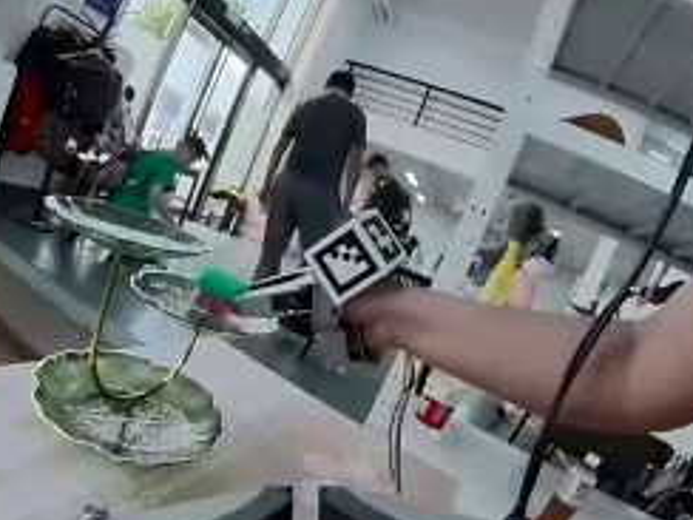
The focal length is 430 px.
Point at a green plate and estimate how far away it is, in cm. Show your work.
Pixel: (134, 234)
Endpoints: (49, 211), (200, 252)
Span in pixels = sqrt((200 - 49)^2 + (252 - 211)^2) = 156 px
True span: about 15.5 cm
Distance from the camera = focal length * true span / span in pixels = 430 * 15.5 / 156 = 42.7 cm
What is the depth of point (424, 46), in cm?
637.8
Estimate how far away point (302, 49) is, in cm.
621.9
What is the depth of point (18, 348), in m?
1.602
